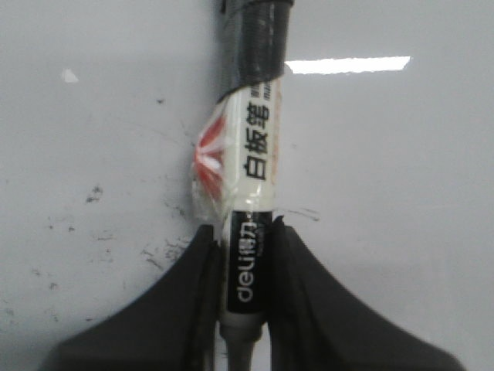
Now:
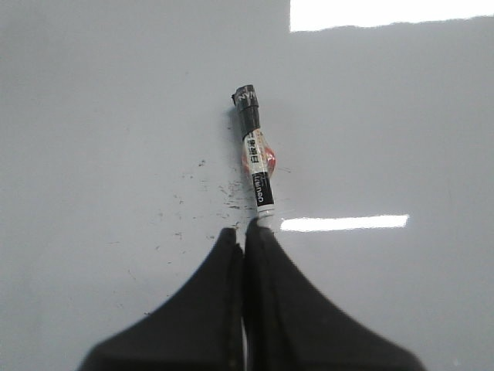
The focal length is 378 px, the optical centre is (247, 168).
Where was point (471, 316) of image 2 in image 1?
out of view
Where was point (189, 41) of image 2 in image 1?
out of view
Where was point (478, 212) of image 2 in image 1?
out of view
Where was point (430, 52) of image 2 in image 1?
out of view
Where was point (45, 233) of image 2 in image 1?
out of view
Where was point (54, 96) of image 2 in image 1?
out of view
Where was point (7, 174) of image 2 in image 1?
out of view
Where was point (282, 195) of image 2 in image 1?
hidden
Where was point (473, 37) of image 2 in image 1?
out of view
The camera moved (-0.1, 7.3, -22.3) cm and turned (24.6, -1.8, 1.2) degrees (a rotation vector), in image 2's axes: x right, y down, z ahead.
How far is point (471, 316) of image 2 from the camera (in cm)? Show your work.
In image 1: out of view, so can't triangulate
Depth by eye ~ 31.2 cm
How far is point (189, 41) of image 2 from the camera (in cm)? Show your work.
In image 1: out of view, so can't triangulate
Depth by eye ~ 37.8 cm
